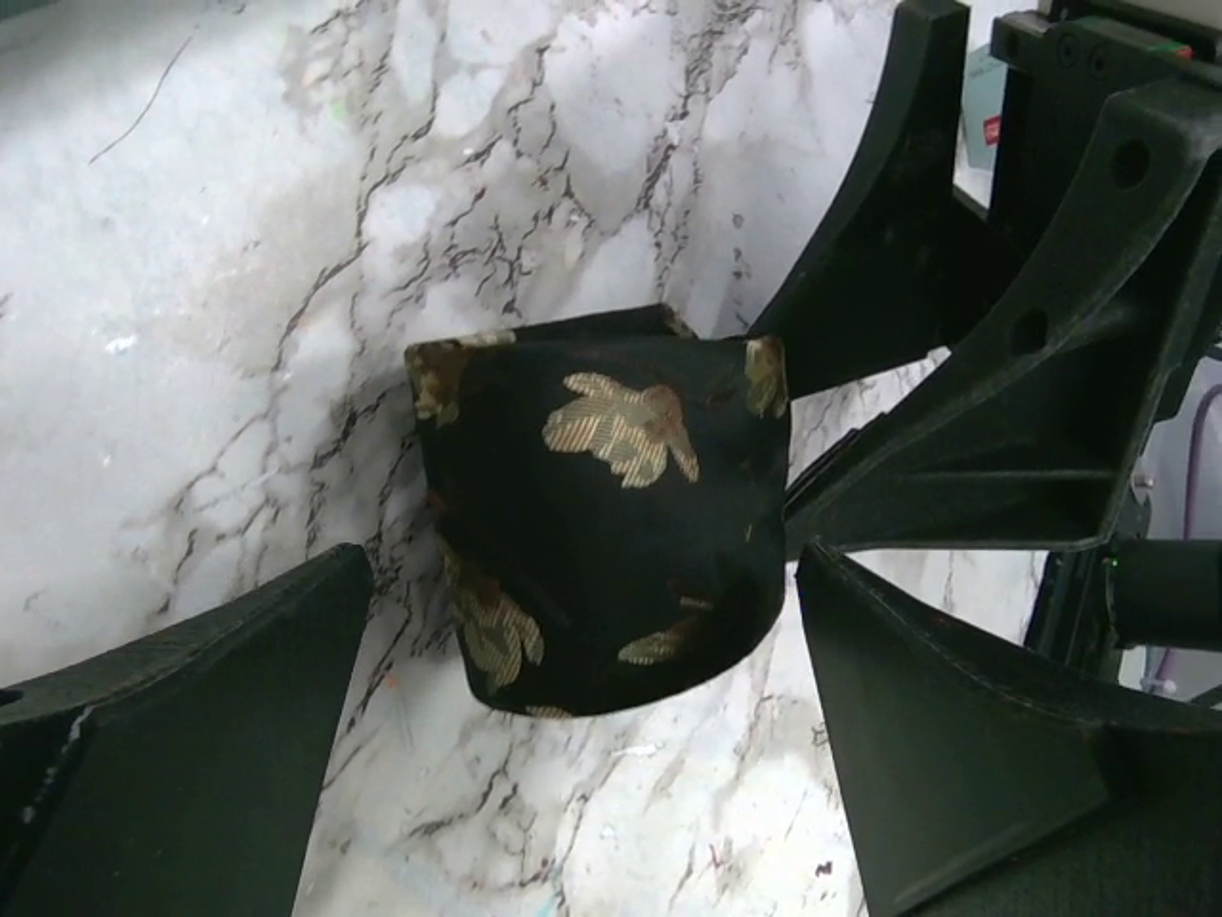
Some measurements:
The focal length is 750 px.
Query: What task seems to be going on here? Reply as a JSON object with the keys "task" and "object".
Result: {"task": "handling a cloth item with robot grippers", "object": "black fabric item with a gold leaf pattern"}
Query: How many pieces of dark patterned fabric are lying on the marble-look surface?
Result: There is one piece of dark patterned fabric.
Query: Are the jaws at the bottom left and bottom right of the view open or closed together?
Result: The jaws are open, with a gap between them.
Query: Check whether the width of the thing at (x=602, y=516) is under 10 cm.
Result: Yes
